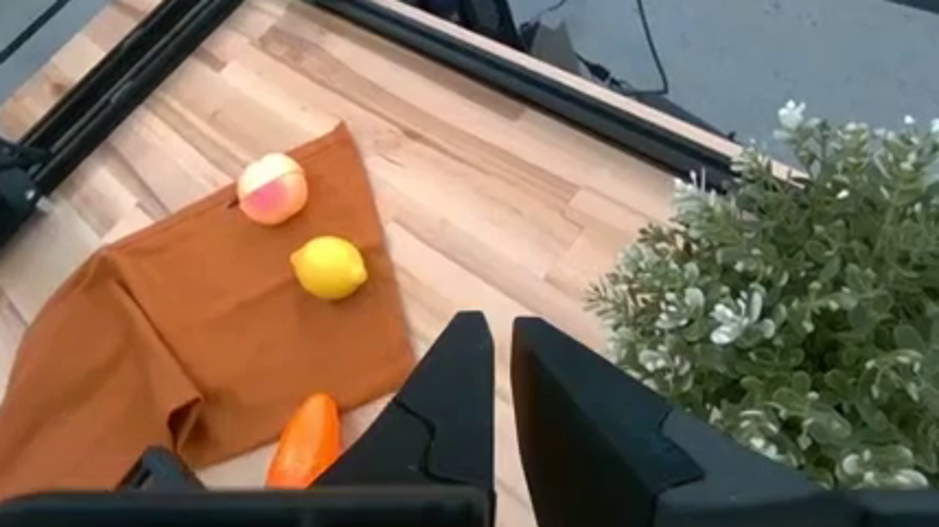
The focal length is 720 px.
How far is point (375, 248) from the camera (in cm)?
51.9
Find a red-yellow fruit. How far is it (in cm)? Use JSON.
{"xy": [272, 189], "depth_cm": 53.3}
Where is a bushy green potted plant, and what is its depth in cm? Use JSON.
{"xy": [883, 307], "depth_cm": 20.5}
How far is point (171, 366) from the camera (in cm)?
48.7
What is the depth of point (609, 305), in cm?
30.2
